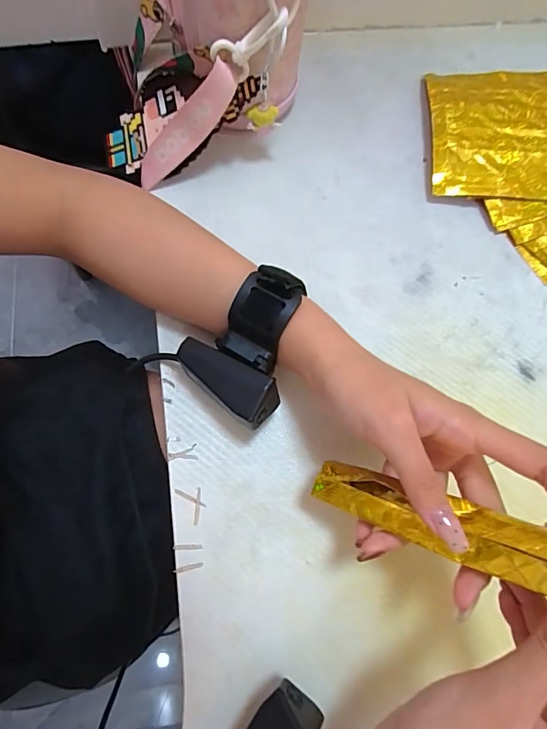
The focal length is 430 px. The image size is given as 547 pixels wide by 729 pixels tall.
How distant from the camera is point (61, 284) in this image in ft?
3.454

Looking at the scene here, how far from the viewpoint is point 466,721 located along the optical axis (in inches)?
6.69

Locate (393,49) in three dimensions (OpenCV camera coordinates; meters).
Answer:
(0.110, -0.290, 0.410)

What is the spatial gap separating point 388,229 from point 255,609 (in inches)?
11.66

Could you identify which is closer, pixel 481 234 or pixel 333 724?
pixel 333 724

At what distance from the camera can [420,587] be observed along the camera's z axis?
0.275 metres

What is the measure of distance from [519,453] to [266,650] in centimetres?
19.0

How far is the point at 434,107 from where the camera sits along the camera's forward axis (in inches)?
14.70

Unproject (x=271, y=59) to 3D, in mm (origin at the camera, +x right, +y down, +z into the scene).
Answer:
(-2, -207, 300)

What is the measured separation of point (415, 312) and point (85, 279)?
943 mm

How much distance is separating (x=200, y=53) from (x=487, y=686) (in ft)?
1.287

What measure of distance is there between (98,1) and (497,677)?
0.504 metres

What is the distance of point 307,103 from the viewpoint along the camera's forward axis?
1.260ft

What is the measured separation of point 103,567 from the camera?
1.313 ft

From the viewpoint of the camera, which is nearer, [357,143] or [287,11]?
[287,11]

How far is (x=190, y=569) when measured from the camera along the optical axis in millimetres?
269

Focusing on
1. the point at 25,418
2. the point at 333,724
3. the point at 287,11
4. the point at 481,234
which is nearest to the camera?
the point at 333,724

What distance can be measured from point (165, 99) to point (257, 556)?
1.126 feet

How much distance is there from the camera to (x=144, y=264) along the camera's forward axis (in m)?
0.279

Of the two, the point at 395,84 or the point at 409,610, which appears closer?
the point at 409,610

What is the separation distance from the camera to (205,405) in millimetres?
303

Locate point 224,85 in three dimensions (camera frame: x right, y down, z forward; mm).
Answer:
(-35, -191, 301)

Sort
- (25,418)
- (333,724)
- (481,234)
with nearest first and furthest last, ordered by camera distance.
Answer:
1. (333,724)
2. (481,234)
3. (25,418)
